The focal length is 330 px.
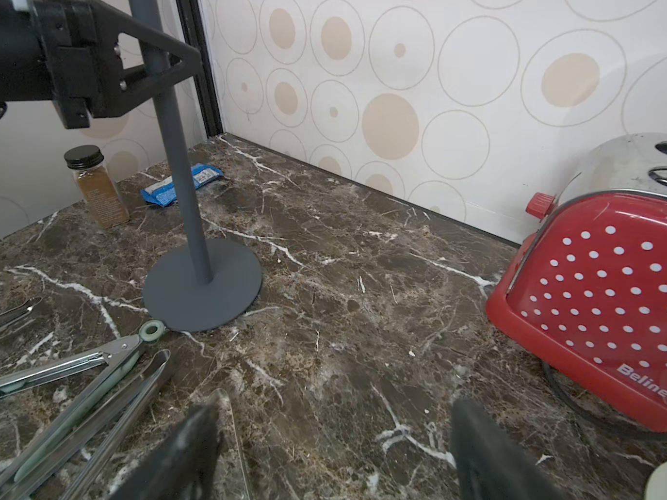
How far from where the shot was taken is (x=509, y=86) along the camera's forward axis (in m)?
0.42

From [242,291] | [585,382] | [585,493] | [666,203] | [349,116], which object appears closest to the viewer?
[666,203]

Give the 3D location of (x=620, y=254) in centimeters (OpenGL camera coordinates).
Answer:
(22.6, -0.3, -25.7)

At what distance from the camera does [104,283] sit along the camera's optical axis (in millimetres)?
415

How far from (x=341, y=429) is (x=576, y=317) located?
23.7cm

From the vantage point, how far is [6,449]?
0.943ft

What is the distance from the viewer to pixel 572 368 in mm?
326

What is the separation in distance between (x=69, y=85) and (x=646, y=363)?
18.61 inches

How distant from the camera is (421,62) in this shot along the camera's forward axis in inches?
18.30

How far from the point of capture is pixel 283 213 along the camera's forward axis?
0.53m

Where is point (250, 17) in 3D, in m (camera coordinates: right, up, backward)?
(-0.151, 0.397, -0.574)

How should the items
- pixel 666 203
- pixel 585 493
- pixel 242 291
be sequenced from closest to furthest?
pixel 666 203 < pixel 585 493 < pixel 242 291

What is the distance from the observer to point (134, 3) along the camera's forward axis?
8.82 inches

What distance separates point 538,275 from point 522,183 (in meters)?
0.22

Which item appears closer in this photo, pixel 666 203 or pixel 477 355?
pixel 666 203

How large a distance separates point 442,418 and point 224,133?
721 millimetres

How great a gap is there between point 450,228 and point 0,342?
0.58 m

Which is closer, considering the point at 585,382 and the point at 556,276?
the point at 556,276

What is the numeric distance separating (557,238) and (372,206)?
0.972 feet

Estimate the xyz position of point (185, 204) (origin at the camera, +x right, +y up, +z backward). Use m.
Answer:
(-0.150, 0.043, -0.327)

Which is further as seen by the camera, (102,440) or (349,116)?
(349,116)

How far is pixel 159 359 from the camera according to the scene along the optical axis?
32.8cm

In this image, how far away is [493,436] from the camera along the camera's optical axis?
7.9 cm
